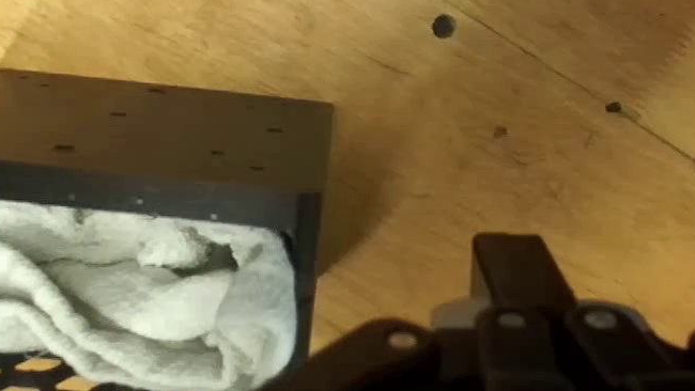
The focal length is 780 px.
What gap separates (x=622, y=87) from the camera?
315 millimetres

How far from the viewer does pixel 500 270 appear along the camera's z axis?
0.486ft

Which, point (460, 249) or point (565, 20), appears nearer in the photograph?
point (565, 20)

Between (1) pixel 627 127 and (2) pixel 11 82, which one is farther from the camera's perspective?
(1) pixel 627 127

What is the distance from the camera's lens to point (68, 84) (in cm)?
29.2

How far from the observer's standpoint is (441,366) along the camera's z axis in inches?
4.87

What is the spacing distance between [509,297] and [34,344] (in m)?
0.159

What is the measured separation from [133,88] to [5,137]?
3.74 inches

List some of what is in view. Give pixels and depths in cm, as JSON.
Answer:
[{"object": "open-topped black box", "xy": [51, 139], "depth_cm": 21.3}, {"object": "white cloth", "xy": [141, 315], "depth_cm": 23.2}]

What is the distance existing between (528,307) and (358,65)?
0.195 meters

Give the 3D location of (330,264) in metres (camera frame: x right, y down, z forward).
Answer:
(-0.007, 0.030, 0.337)

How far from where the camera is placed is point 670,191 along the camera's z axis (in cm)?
32.7

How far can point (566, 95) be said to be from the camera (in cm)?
31.6

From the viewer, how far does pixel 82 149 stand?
207 millimetres

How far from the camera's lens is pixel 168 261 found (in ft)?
0.800

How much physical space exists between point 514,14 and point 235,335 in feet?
0.565

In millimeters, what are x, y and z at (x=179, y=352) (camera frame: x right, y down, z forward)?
(-48, 45, 228)
